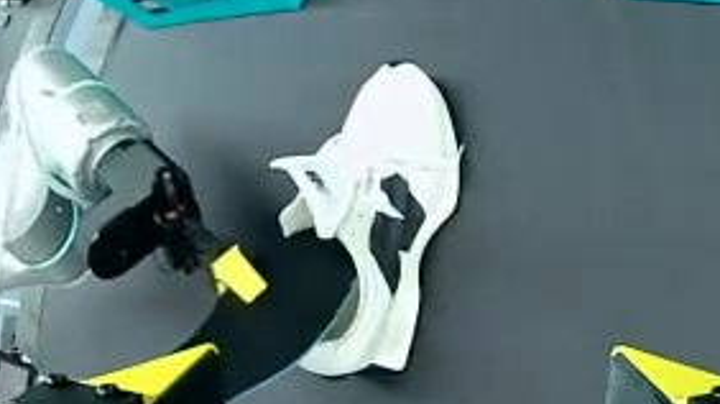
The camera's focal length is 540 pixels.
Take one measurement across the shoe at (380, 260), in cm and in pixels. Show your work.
Actual span: about 25.7 cm
Edge pixels: (357, 95), (395, 368)
Span in the image = sqrt((395 - 357)^2 + (368 - 95)^2) = 276 px
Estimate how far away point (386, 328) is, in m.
0.45
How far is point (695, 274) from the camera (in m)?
0.38
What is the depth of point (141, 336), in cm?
63.5
